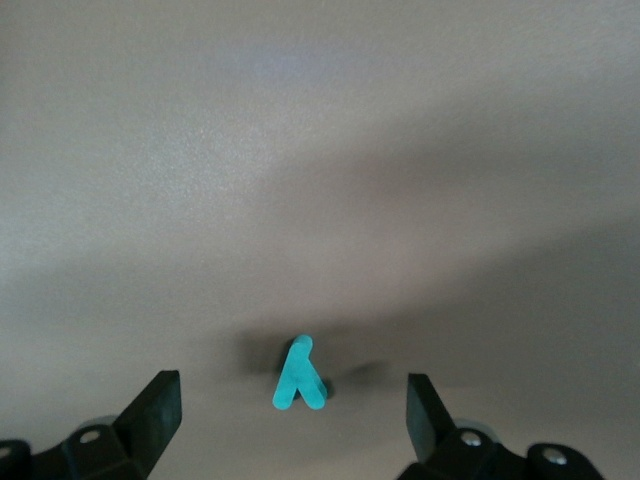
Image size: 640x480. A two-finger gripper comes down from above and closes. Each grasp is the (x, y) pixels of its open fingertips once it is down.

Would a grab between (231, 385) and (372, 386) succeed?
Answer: Yes

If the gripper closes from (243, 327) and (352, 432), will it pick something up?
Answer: Yes

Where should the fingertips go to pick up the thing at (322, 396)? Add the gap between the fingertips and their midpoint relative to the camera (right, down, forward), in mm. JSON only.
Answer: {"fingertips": [[297, 312], [308, 423]], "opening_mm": 56, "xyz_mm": [-9, 58, 174]}

